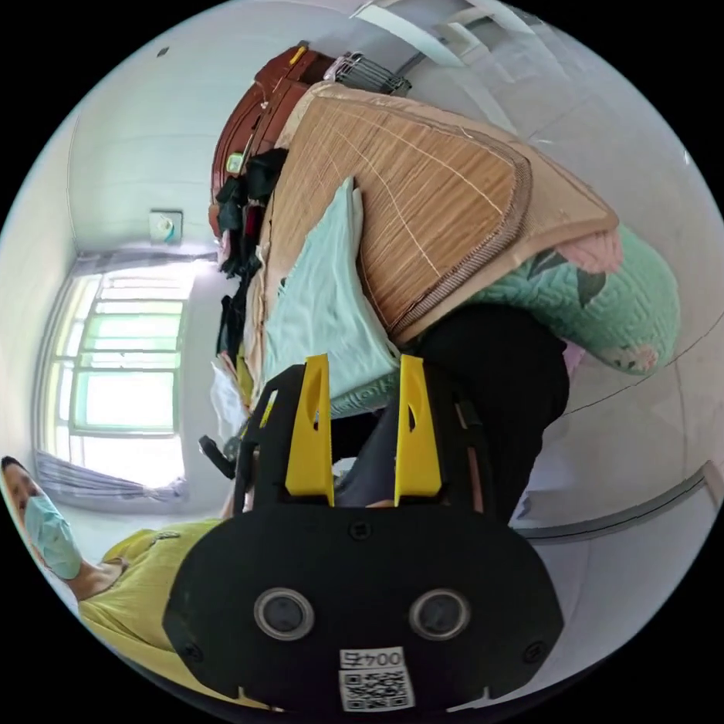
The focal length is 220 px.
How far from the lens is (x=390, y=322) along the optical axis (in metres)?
0.211

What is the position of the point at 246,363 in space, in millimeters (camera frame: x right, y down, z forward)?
(-566, 7, 973)

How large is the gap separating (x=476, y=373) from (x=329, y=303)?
210 millimetres

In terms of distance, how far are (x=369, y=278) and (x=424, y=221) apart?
8.6 centimetres

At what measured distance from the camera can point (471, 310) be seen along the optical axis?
16.5cm

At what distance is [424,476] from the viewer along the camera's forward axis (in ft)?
0.202

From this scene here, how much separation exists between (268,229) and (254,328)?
60.5 cm

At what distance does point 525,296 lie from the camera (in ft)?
0.494

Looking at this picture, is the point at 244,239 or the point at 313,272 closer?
the point at 313,272

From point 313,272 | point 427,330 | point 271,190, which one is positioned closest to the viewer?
point 427,330

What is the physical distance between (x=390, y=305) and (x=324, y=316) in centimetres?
12.2

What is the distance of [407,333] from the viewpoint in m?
0.204

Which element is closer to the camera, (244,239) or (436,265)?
(436,265)

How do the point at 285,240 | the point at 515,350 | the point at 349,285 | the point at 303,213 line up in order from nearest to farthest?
1. the point at 515,350
2. the point at 349,285
3. the point at 303,213
4. the point at 285,240

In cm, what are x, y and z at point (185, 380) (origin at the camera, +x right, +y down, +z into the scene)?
(-184.2, 18.4, 180.8)

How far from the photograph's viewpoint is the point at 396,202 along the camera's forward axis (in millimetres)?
209

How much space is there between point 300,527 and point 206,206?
3.088 meters

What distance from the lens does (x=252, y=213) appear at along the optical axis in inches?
56.03

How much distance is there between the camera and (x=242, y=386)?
37.82 inches

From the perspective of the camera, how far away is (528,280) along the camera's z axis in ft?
0.445

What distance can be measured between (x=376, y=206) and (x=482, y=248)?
19.6 cm

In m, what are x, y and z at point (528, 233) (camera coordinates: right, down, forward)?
(0.117, -0.092, 0.110)
